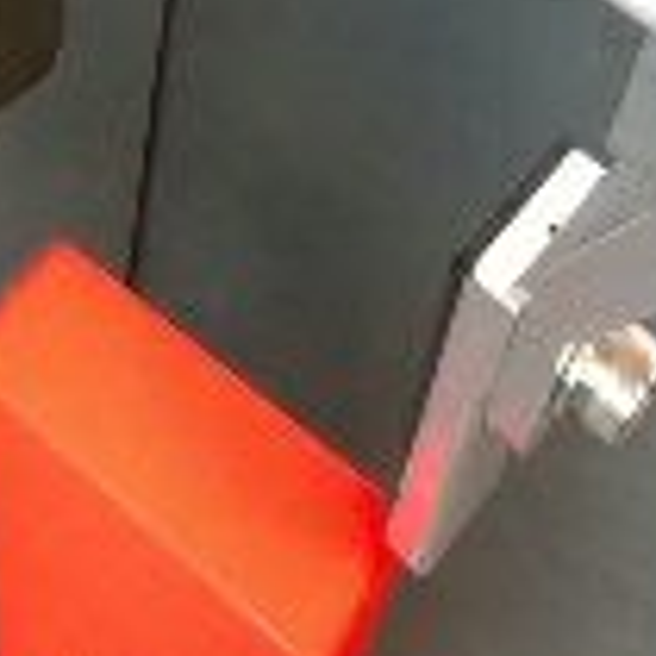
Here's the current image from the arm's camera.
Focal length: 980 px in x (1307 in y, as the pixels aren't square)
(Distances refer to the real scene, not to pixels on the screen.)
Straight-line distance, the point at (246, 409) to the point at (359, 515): 0.8 in.
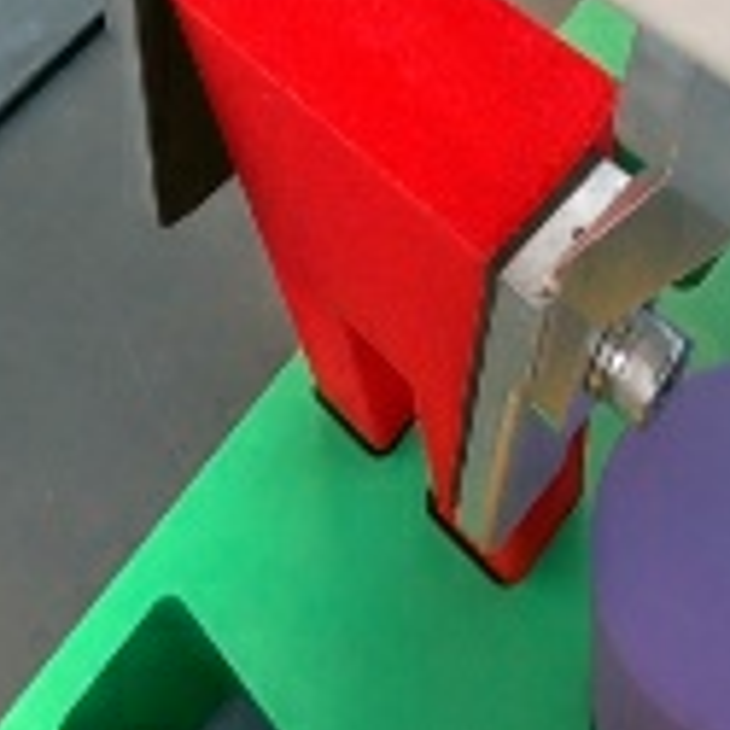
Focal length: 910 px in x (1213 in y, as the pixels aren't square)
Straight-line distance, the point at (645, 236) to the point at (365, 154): 1.5 in.
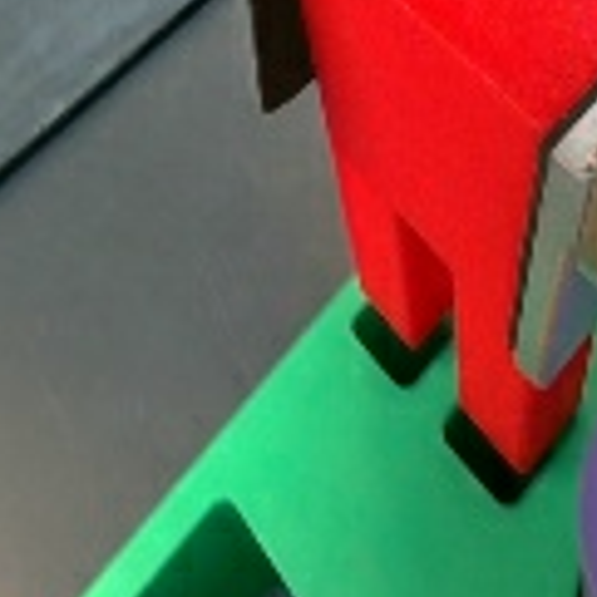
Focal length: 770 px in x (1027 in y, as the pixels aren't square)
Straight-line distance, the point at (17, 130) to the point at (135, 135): 2.4 in.
